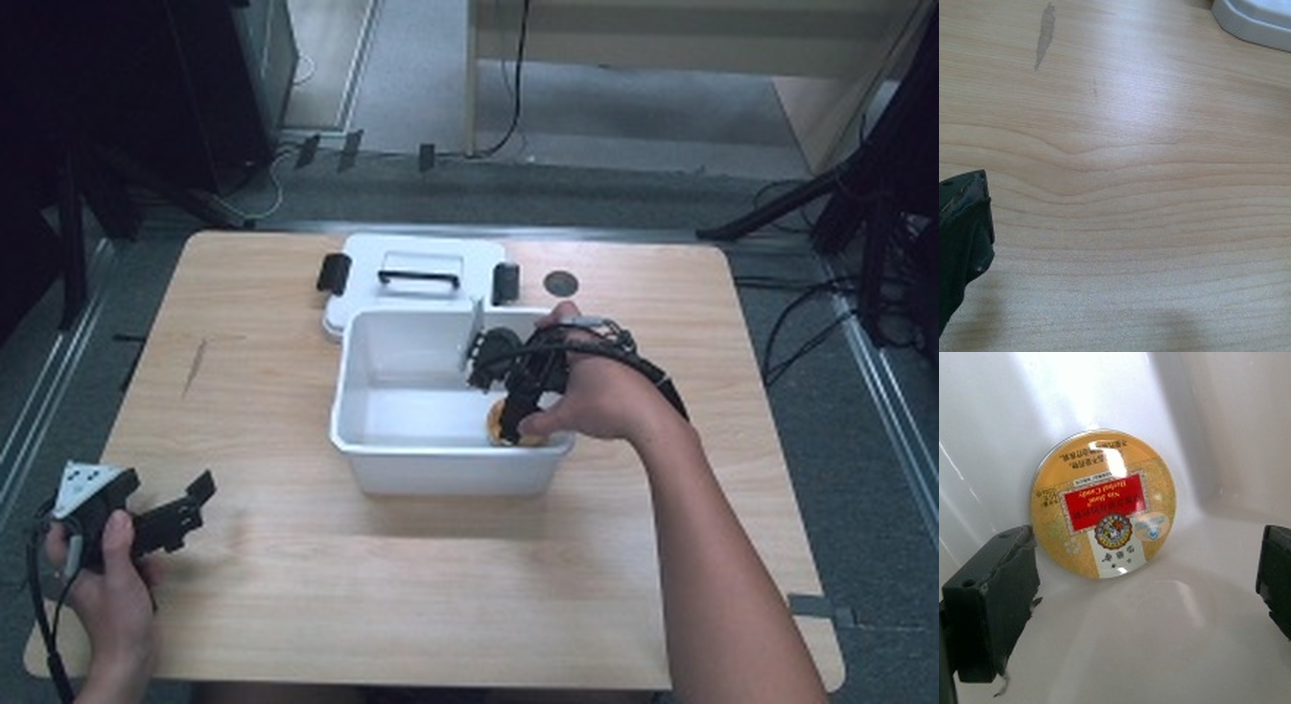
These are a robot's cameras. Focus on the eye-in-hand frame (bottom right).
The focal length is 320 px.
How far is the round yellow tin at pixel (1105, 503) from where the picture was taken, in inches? 5.8 inches
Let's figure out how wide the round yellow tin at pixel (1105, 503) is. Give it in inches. 2.7 inches
